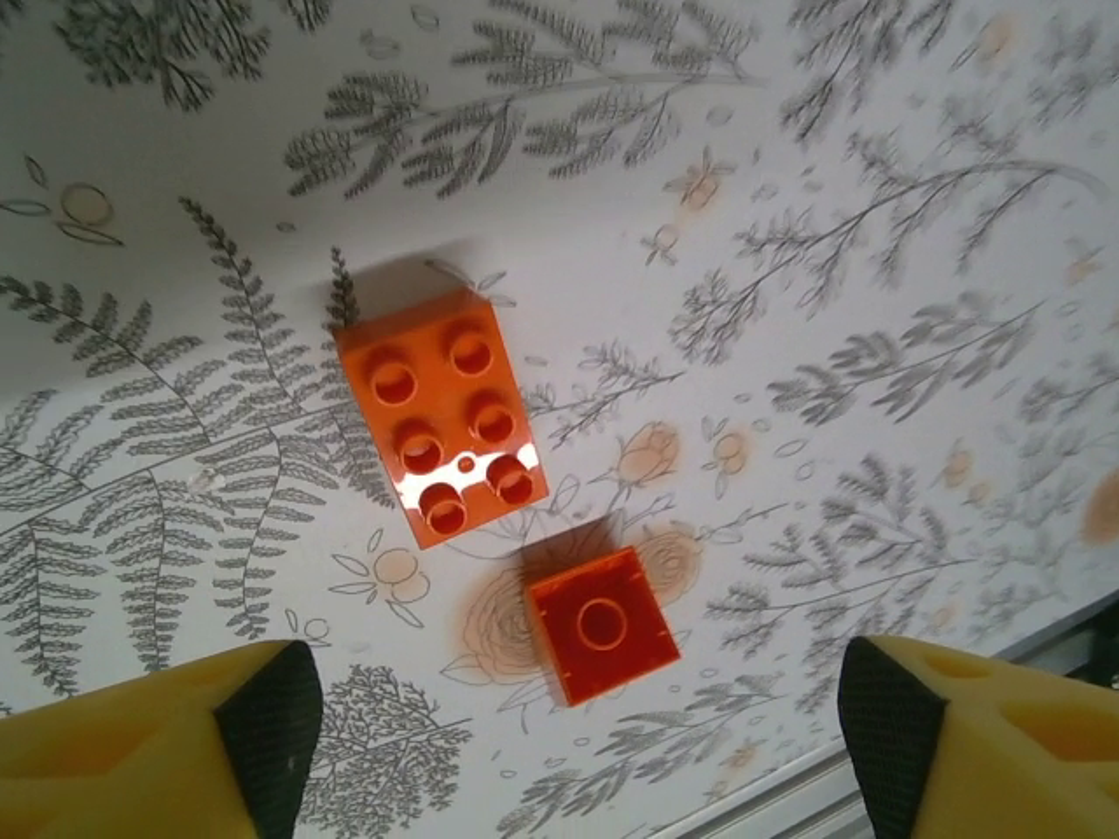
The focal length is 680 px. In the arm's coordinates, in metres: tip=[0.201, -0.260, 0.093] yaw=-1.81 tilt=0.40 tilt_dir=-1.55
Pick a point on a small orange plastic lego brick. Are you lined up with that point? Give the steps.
Small orange plastic lego brick: at (429, 374)
Spot straight below the gripper: (467, 492)
Error right in the image ≈ -0.006 m
Error up in the image ≈ 0.027 m
Image right, in the arm's axes = (cos(yaw), sin(yaw)) = (cos(-1.81), sin(-1.81)) = (-0.237, -0.972)
Image up, in the arm's axes = (-sin(yaw), cos(yaw)) = (0.972, -0.237)
Move = error right × image right + error up × image up = -0.006 × (-0.237, -0.972) + 0.027 × (0.972, -0.237) = (0.028, -0.001) m
Goal = tip + move = (0.201, -0.260) + (0.028, -0.001) = (0.229, -0.261) m
Length of the move = √(0.028² + (-0.001)²) = 0.028 m
Lined up (within 0.02 m)? 0.028 ≥ 0.02, so no
